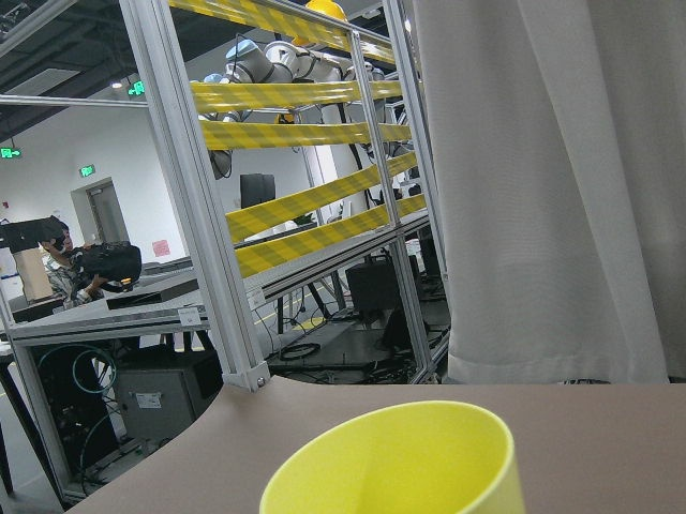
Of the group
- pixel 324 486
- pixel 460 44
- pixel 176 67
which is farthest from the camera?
pixel 460 44

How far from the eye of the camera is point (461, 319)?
98.8 cm

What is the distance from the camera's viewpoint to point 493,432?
155 millimetres

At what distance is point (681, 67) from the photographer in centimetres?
74.8

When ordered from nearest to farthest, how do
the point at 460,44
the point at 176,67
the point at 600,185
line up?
the point at 176,67
the point at 600,185
the point at 460,44

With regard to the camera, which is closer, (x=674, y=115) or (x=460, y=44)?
(x=674, y=115)

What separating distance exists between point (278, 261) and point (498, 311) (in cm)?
84.1

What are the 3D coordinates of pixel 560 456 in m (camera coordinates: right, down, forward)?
(0.123, 0.112, 0.281)

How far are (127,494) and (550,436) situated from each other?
29.5 centimetres

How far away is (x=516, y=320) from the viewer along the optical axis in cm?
95.2

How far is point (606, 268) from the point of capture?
2.568 ft

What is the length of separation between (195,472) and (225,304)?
15.6cm

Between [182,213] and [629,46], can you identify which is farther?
[629,46]

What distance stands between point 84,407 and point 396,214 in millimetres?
1632

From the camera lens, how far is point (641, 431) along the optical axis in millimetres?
286

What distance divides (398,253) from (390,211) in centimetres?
20.0

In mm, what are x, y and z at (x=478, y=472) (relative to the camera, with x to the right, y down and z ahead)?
(44, 70, 162)

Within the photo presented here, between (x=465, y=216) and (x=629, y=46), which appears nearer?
(x=629, y=46)

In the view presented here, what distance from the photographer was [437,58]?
2.973 feet

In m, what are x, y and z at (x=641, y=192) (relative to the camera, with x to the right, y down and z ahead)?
(0.501, -0.112, 0.833)

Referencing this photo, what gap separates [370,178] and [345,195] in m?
0.253

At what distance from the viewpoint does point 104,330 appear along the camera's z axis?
166.1 cm

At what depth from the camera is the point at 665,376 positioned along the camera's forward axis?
78.0 cm
